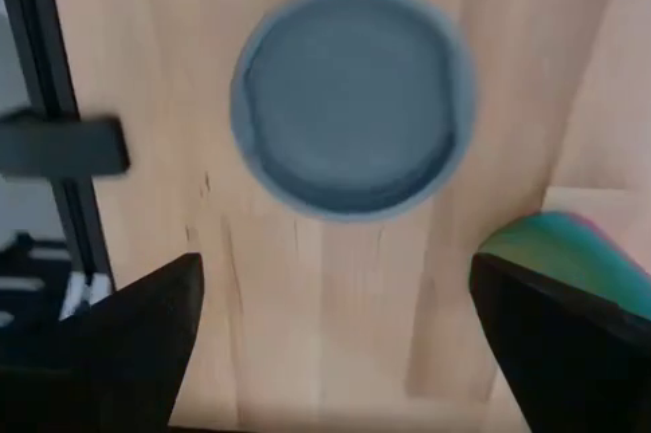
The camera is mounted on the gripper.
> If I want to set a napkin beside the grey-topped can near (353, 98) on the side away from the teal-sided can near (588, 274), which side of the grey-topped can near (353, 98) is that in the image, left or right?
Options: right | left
left
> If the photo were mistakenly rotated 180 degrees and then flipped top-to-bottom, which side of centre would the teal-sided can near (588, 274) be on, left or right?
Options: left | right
left
